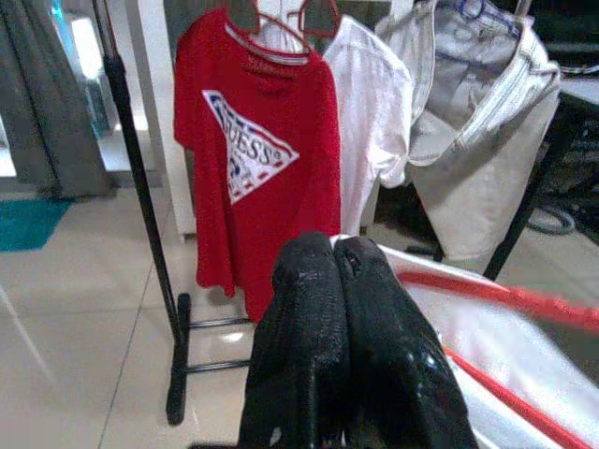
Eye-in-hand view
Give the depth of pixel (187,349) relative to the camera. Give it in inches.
38.6 in.
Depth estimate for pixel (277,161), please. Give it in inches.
I'd say 25.8 in.
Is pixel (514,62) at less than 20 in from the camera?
no
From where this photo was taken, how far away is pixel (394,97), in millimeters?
I'd say 572 mm.
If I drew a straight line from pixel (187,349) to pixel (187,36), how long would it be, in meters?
Just about 0.731 m.
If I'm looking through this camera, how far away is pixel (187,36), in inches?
Maybe 25.4 in.
